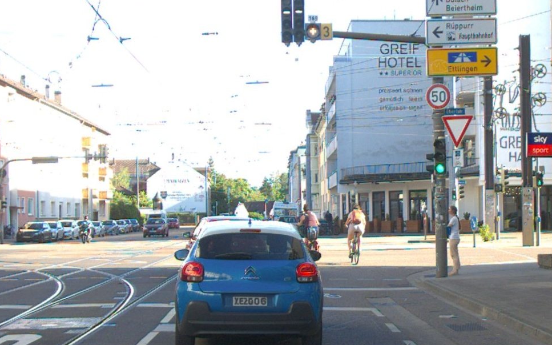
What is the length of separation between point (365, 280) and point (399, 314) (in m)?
6.92

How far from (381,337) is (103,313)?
4911 millimetres

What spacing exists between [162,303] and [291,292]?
6.98 m

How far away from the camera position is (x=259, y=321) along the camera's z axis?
9826 millimetres

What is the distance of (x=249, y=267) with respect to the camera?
10.0 metres

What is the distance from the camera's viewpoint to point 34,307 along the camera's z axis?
53.0 ft

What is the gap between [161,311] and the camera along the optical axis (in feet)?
49.1

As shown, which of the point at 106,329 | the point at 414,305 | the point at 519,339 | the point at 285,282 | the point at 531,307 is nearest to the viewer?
the point at 285,282

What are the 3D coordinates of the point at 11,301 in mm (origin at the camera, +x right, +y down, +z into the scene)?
(-4909, 2283, 17371)

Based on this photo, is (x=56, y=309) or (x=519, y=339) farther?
(x=56, y=309)

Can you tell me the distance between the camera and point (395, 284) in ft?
69.6

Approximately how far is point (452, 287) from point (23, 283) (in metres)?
10.3

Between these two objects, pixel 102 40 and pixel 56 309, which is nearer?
pixel 56 309

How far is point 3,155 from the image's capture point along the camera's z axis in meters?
75.3

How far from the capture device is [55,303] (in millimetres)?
16780

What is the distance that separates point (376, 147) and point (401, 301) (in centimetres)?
5592

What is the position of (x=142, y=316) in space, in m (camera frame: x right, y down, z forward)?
(-2.06, 2.12, 14.34)

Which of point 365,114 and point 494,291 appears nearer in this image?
point 494,291

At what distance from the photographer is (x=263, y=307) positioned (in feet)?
32.5

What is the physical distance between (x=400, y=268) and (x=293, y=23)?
26.5 feet

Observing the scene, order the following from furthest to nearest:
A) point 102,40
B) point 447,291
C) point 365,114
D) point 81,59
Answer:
point 365,114 > point 81,59 > point 102,40 > point 447,291

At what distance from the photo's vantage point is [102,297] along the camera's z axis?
697 inches

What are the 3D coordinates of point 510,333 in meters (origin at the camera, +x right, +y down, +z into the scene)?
(3.09, 2.02, 11.97)
